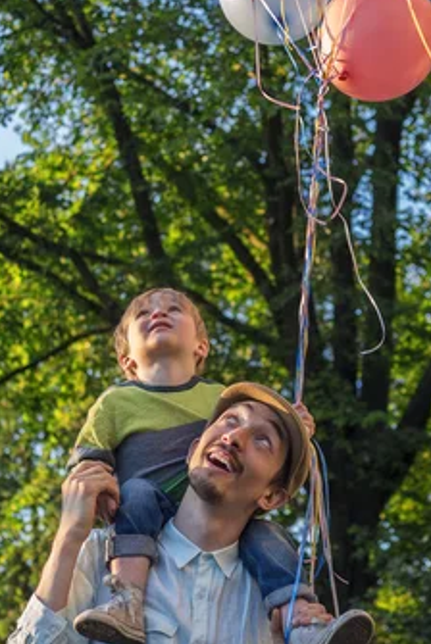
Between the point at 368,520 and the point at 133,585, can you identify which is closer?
the point at 133,585

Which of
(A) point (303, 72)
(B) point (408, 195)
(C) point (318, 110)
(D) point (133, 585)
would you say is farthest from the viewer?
(B) point (408, 195)

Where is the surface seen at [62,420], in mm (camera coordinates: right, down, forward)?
(-1539, 987, 15829)

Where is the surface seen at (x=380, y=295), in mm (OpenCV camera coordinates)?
(1374, -225, 13168)

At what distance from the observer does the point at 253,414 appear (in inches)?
139

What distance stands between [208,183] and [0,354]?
3078 mm

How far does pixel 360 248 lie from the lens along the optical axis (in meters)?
13.0

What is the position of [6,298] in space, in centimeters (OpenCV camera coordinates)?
(-208, -23, 1568)

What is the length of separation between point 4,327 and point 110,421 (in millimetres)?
11464

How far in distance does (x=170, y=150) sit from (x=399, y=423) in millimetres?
3403

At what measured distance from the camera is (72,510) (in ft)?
11.2

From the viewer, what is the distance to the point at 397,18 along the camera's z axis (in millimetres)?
5032

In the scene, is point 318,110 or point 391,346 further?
point 391,346

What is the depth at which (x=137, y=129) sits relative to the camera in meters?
14.2

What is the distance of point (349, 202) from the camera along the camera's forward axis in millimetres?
12795

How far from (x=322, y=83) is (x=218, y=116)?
7.86 metres

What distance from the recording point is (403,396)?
57.4 feet

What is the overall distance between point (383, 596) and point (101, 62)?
485 centimetres

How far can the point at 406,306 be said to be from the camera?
42.3 ft

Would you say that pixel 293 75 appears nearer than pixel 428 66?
No

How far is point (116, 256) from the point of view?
1433 centimetres

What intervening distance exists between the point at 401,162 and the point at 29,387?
480 centimetres

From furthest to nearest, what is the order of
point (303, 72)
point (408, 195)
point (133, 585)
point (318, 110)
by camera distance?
1. point (408, 195)
2. point (303, 72)
3. point (318, 110)
4. point (133, 585)
